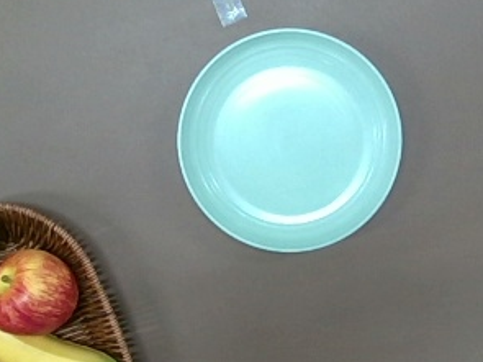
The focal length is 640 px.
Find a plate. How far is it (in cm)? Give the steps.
Pixel: (290, 122)
Edges: (191, 189), (390, 90)
Apparent size = √((390 - 191)² + (189 - 90)²) = 222 px
Real size ≈ 19.6 cm
Depth = focal length × real size / apparent size = 640 × 19.6 / 222 = 56.5 cm
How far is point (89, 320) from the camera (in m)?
0.590
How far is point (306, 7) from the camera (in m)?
0.571
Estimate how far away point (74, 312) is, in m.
0.590
